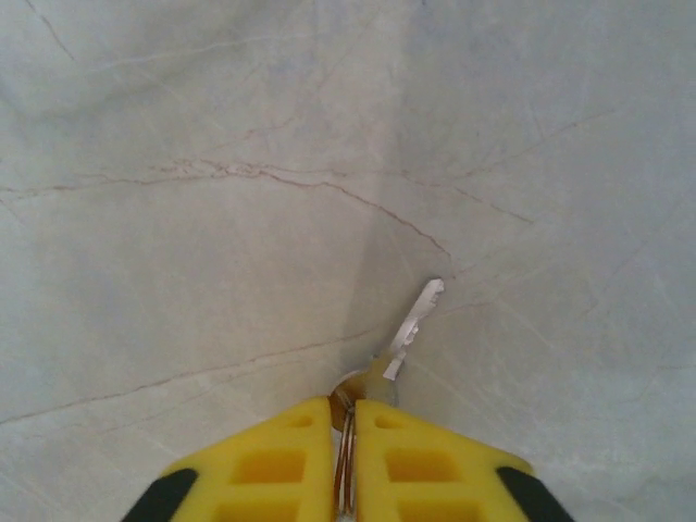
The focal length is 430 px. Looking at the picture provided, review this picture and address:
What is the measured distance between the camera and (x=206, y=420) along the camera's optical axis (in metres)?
0.10

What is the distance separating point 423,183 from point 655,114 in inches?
1.71

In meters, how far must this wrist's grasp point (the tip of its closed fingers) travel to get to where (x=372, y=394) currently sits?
0.009

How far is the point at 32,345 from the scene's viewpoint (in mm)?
98

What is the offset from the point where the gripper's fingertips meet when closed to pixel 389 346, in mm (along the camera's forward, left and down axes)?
(0, -10, -17)

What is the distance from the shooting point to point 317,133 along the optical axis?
0.270ft

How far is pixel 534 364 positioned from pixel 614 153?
0.04 metres

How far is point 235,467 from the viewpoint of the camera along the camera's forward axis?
0.07 metres

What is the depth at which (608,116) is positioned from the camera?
0.08 metres

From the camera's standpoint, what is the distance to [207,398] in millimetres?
99

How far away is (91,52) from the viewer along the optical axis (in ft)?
0.27

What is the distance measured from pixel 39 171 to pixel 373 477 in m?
0.09

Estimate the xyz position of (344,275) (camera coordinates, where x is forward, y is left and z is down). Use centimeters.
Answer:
(8.9, 0.0, 0.3)

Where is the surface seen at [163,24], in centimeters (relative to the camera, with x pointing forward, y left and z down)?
(7.9, 3.3, -4.5)

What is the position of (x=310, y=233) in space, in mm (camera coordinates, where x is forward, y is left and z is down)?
(87, 6, -6)

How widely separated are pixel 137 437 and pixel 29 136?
72mm

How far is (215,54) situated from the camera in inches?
3.15

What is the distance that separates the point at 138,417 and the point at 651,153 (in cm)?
12.3

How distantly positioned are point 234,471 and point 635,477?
0.09 meters

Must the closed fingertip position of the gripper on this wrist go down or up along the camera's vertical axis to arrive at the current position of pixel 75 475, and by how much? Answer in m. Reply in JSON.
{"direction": "down", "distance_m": 0.019}

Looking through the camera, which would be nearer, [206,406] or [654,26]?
[654,26]

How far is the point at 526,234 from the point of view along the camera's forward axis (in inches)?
3.32

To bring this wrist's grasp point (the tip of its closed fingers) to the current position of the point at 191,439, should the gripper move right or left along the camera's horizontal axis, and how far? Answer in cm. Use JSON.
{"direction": "left", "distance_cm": 3.7}
